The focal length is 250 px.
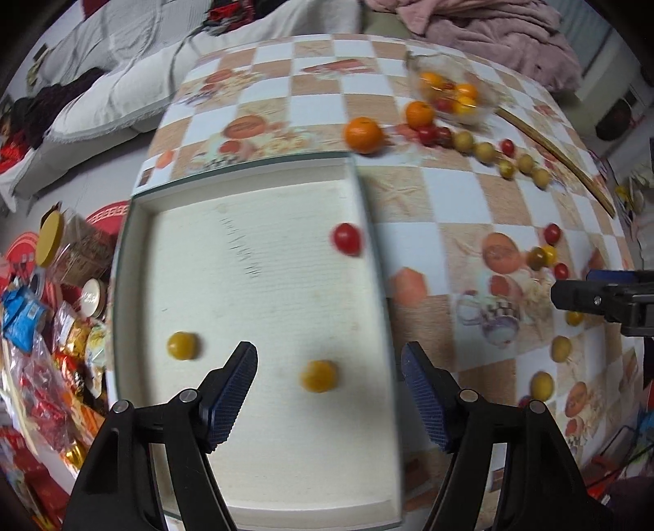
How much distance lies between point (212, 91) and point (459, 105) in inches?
13.11

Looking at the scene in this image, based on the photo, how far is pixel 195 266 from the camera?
191mm

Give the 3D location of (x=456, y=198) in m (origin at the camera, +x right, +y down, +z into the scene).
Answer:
(0.122, -0.077, 0.213)

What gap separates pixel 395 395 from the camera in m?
0.139

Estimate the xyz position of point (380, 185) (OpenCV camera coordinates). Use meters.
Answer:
(0.047, -0.085, 0.215)

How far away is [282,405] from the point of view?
0.535ft

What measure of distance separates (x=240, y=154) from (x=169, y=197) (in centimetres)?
8.5

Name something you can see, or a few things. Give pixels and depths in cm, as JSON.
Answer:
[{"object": "tray", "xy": [123, 262], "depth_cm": 16.6}, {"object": "red tomato", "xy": [348, 239], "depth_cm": 18.0}]

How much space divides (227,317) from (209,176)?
11.9 cm

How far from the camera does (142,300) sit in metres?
0.183

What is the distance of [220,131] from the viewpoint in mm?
237

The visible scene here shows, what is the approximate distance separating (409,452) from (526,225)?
25.0 centimetres

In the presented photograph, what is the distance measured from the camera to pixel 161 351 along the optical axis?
0.172 m

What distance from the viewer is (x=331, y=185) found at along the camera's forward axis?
213 mm

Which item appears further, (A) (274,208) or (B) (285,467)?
(A) (274,208)

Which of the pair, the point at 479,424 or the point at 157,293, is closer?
the point at 479,424

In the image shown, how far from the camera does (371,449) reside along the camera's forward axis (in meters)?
0.155

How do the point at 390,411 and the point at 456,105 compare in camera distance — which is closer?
the point at 390,411
